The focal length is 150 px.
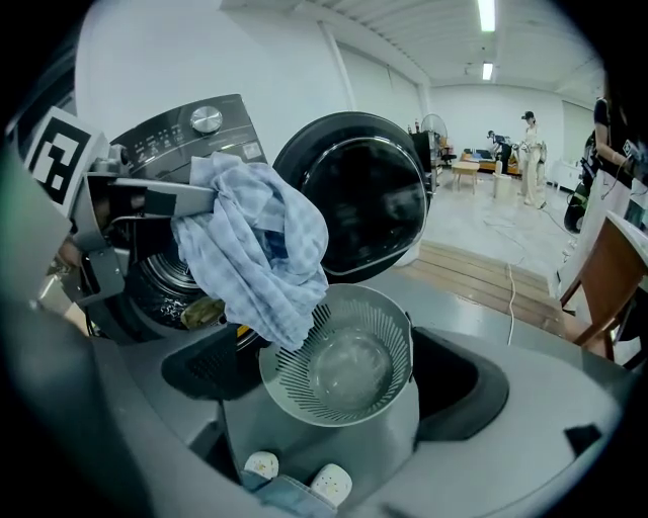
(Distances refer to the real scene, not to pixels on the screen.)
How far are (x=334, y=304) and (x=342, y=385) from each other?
306 millimetres

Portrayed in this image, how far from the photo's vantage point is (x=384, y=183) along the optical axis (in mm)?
315

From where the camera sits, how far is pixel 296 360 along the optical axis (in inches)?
16.94

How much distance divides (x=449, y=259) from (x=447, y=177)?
11.324 ft

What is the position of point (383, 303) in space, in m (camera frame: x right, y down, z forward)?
(0.153, 0.119, 0.362)

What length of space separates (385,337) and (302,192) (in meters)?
0.480

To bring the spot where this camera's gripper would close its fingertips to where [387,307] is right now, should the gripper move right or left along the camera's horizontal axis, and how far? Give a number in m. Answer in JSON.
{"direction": "right", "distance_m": 0.167}

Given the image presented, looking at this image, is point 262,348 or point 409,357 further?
point 262,348

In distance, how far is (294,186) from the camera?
288 mm

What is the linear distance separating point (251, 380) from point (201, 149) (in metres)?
0.752

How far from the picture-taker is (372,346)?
507 mm

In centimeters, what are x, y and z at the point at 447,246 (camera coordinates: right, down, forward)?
(98.1, -7.8, 101.1)

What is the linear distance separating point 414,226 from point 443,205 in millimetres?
2185

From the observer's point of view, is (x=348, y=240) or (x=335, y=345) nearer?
(x=348, y=240)

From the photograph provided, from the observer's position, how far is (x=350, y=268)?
379 mm

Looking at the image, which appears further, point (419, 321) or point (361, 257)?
point (419, 321)

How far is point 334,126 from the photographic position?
25.1 centimetres

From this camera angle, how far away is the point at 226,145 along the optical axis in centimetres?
24.8

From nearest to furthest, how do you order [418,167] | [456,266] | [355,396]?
1. [418,167]
2. [355,396]
3. [456,266]

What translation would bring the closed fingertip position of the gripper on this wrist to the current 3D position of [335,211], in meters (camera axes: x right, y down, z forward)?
(0.034, -0.148, 0.212)

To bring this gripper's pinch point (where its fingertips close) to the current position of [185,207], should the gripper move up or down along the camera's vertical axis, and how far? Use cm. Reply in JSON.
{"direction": "up", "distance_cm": 9.5}

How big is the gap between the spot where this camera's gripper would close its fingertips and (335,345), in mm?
536

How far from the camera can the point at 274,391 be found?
0.256 m

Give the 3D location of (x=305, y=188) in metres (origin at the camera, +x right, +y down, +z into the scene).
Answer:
(-0.035, -0.133, 0.283)

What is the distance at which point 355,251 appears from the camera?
0.368m

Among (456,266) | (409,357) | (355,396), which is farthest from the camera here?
(456,266)

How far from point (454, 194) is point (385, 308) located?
2.934 m
